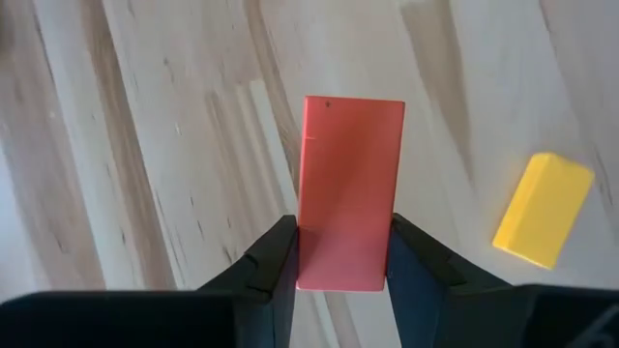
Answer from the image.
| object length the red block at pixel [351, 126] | 5.8 centimeters. |
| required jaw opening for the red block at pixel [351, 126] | 2.8 centimeters. |
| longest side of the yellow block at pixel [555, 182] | 6.0 centimeters. |
